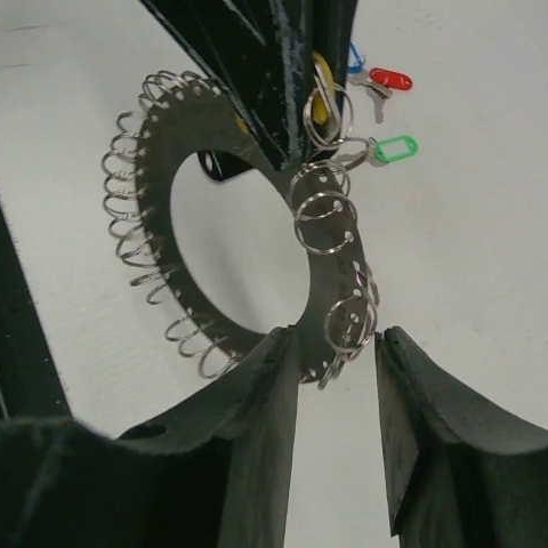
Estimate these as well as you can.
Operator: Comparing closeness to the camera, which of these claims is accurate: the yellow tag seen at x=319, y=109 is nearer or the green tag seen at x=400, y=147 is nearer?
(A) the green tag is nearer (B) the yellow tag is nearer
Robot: (B) the yellow tag is nearer
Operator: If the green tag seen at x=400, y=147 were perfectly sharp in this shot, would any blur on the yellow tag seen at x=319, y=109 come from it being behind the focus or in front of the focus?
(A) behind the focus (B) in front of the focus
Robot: (B) in front of the focus
